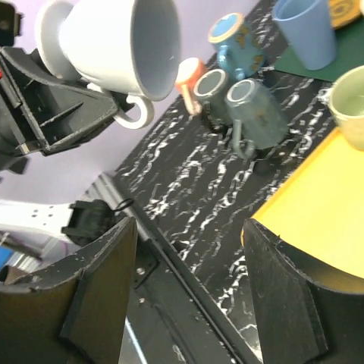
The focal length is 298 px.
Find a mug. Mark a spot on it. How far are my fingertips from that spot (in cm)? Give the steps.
Where the fingertips would meet: at (189, 224), depth ≈ 14.9 cm
Mug: at (119, 45), depth ≈ 20.4 cm
Ahead = object depth − fingertip depth = 20.4 − 14.9 = 5.5 cm
Right of the fingertips ≈ -4.9 cm
Down from the fingertips ≈ -11.6 cm
Distance = √(ahead² + right² + down²) = √(5.5² + (-4.9)² + (-11.6)²) = 13.7 cm
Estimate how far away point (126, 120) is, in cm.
26.1
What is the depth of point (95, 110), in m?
0.26
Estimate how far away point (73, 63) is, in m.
0.24
